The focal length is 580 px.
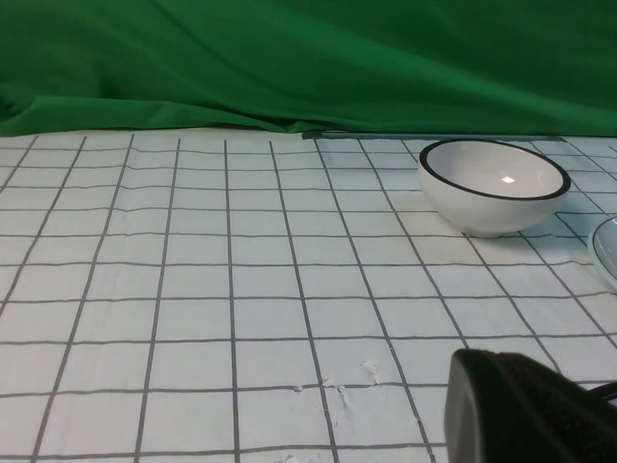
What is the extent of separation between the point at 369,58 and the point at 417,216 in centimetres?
20.9

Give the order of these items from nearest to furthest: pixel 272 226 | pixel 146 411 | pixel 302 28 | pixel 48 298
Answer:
pixel 146 411 → pixel 48 298 → pixel 272 226 → pixel 302 28

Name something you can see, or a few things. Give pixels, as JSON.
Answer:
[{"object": "black-rimmed bowl", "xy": [493, 184]}]

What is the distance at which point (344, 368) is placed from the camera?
1.081 ft

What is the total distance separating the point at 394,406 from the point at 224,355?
0.321 feet

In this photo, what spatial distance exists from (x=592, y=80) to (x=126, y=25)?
1.655 feet

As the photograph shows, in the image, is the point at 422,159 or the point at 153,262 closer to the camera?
the point at 153,262

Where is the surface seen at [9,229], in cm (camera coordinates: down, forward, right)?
(-0.1, 42.0, -22.1)

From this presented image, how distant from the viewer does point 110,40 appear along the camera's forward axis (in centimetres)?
57.5

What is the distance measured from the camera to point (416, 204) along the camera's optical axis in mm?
509

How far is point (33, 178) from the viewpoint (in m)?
0.491

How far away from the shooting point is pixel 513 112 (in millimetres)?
663

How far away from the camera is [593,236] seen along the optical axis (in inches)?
17.72

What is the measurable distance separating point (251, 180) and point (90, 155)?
0.155m

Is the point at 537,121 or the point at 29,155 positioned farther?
the point at 537,121

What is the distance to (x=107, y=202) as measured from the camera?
467 mm

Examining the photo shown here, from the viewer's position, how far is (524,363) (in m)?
0.109

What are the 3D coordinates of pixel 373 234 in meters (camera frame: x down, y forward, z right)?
(0.002, 0.461, 0.051)
